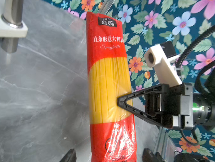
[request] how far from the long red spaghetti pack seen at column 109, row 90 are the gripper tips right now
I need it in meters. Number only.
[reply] 0.102
